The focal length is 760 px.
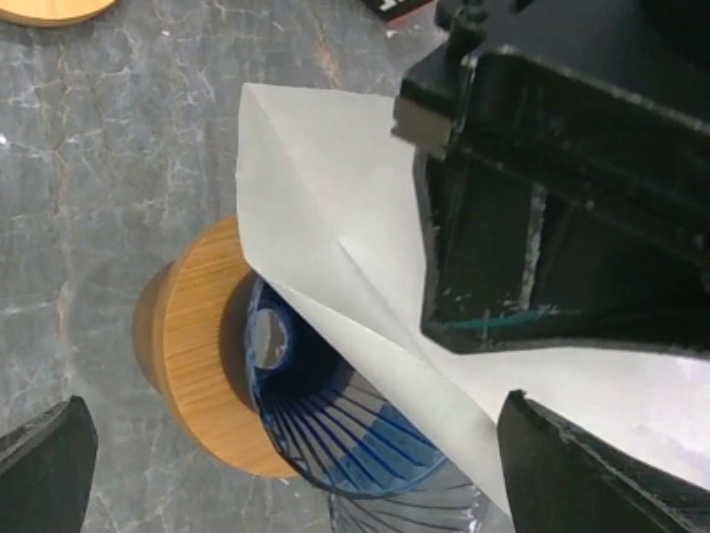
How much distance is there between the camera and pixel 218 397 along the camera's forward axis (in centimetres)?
25.6

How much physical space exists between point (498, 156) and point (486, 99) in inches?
0.54

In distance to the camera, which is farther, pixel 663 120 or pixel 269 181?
pixel 269 181

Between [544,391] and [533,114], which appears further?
[544,391]

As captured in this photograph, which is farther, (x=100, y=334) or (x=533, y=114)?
(x=100, y=334)

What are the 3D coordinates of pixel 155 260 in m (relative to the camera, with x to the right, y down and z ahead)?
(-0.106, -0.003, 0.396)

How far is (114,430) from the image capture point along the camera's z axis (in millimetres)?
377

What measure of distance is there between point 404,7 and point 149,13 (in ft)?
0.519

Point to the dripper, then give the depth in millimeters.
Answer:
[344, 423], 260 millimeters

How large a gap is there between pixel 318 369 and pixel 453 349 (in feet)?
0.353

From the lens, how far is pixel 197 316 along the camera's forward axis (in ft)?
0.830

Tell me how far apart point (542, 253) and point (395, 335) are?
0.140 ft

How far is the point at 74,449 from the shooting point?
0.425 feet

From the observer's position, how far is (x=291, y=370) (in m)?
0.288

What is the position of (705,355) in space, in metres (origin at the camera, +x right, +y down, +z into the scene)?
(0.058, 0.015, 0.129)

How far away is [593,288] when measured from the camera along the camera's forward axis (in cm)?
14.8

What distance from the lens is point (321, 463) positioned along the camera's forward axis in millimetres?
228

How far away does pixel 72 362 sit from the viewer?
367 mm

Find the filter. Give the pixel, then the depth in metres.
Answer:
(333, 239), 0.156 metres
